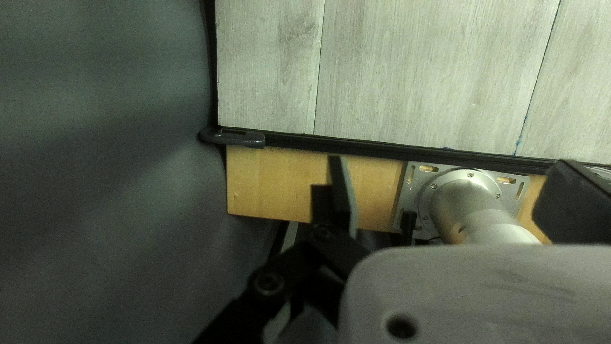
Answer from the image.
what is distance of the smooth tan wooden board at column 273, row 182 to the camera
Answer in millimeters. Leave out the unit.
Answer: 582
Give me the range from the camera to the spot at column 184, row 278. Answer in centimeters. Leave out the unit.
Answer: 46.4
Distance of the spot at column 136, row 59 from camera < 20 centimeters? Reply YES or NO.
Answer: NO
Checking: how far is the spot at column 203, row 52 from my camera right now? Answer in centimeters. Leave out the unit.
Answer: 51.4
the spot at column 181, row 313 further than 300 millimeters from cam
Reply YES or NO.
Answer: YES
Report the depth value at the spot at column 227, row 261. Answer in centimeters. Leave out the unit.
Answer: 59.3
